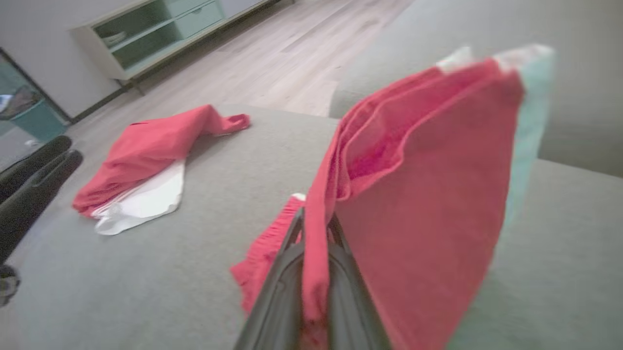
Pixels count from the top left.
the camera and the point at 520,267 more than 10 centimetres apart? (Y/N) Y.
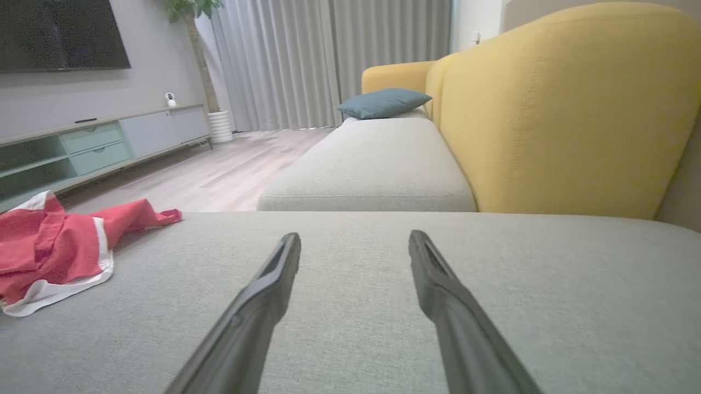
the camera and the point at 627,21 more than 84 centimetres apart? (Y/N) N.
